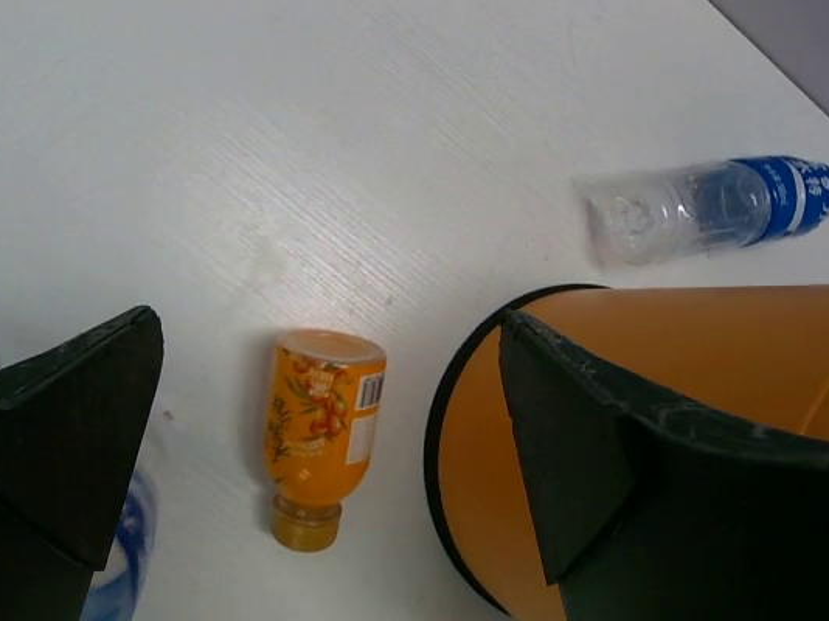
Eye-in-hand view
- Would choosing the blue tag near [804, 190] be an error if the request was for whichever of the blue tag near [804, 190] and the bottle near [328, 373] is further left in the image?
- yes
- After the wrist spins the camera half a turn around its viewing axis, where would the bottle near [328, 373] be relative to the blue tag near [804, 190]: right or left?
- right
